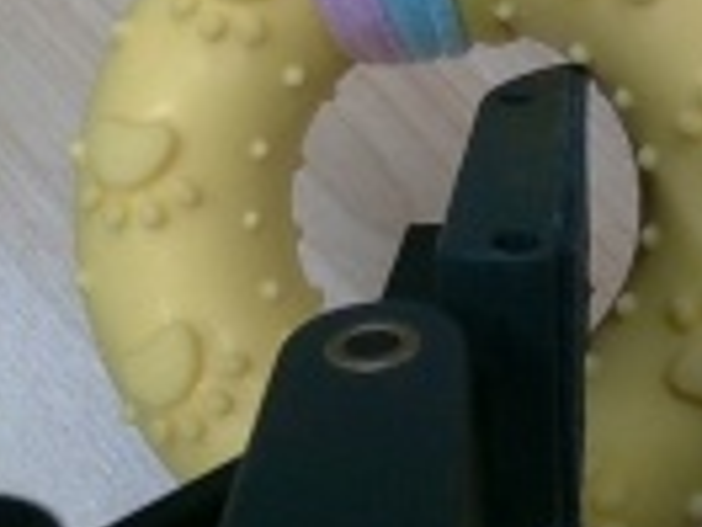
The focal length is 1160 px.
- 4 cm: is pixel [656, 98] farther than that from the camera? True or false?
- True.
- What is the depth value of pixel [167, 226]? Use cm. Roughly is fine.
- I'd estimate 10 cm.
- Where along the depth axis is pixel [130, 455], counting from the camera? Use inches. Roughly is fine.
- Looks like 7 in.
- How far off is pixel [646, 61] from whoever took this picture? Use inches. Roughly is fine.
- I'd estimate 4 in.
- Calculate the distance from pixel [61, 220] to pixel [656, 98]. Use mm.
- 118 mm or so.
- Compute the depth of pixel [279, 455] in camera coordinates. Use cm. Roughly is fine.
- That's 7 cm.
